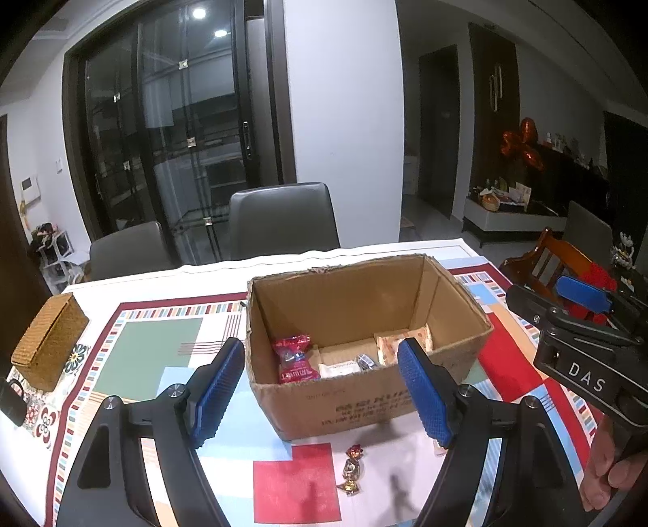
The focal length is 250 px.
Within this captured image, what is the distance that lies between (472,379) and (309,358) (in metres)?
0.248

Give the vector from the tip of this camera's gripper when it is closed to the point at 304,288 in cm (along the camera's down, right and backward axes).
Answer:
(-2.0, -1.9, -16.9)

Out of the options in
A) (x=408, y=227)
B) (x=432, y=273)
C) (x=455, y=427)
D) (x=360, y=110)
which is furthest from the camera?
(x=408, y=227)

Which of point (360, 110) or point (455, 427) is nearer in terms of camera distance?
point (455, 427)

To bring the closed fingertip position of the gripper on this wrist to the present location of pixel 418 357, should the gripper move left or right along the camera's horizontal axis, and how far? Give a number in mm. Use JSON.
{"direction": "right", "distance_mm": 42}

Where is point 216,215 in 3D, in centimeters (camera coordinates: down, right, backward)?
(-36.8, -64.5, -140.9)

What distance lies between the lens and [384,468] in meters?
0.216

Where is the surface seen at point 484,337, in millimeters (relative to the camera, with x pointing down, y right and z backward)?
(58, 153, -192)

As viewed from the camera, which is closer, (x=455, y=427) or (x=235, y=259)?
(x=455, y=427)

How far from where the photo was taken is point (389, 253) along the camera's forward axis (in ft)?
2.007

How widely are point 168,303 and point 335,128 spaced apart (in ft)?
3.539

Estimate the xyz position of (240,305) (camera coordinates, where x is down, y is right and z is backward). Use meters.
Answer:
(0.059, -0.160, -0.477)

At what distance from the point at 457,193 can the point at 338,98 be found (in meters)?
1.916

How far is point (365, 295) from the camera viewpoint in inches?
12.81

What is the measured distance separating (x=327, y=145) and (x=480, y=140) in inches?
68.19

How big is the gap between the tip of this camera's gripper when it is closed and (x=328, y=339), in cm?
23.8

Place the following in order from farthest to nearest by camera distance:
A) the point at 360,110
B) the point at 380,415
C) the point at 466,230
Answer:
the point at 466,230
the point at 360,110
the point at 380,415

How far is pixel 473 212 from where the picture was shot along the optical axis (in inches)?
79.56

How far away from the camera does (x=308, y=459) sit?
23.3 centimetres

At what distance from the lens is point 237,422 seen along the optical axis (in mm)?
275

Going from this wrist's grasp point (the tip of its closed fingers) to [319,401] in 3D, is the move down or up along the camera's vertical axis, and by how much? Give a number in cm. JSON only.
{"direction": "down", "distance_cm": 7.3}

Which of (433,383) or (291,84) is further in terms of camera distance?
(291,84)

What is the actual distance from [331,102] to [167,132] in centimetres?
94.2

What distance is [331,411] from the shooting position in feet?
0.690

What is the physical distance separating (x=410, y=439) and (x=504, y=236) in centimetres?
252.0

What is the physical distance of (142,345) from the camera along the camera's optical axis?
1.264 ft

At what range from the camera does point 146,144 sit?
1.070m
